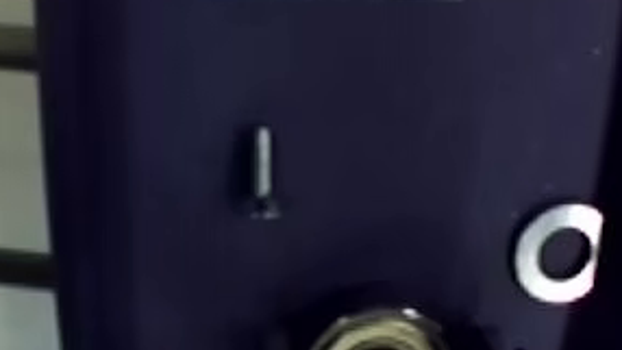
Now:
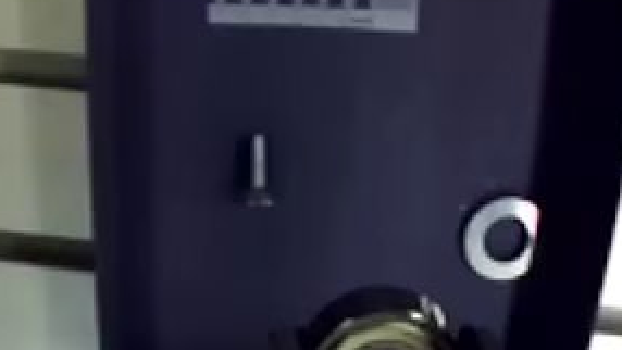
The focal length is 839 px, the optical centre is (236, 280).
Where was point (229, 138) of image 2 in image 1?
[224, 130]
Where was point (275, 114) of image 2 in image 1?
[278, 99]
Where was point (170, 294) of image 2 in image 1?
[154, 320]
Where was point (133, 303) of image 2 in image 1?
[109, 332]
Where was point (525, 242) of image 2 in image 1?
[586, 256]
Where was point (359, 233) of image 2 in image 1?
[387, 247]
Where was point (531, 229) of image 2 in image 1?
[594, 241]
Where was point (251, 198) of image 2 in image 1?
[253, 208]
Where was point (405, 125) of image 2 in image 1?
[446, 114]
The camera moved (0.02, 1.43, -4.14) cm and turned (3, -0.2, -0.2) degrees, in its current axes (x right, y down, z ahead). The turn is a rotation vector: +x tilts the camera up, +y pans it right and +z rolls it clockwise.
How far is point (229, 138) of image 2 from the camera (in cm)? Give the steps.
In image 1: (224, 130)
Lens distortion: small
With the camera's turn undone = (224, 130) rotated by (-3, 0.2, 0.2) degrees = (227, 175)
Parallax in y = 175 - 138 = 37 px
Pixels from centre = 175 - 280 = -105 px
Depth = (focal length * move down - pixels from centre * move ahead) / parallax = (839 * 1.43 - (-105) * (-4.14)) / 37 = (1199.77 - 434.7) / 37 = 765.07 / 37 = 20.7 cm
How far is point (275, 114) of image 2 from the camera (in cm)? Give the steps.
In image 1: (278, 99)
Lens distortion: small
With the camera's turn undone = (278, 99) rotated by (-3, 0.2, 0.2) degrees = (281, 145)
Parallax in y = 145 - 114 = 31 px
Pixels from centre = 145 - 280 = -135 px
Depth = (focal length * move down - pixels from centre * move ahead) / parallax = (839 * 1.43 - (-135) * (-4.14)) / 31 = (1199.77 - 558.9) / 31 = 640.87 / 31 = 20.7 cm
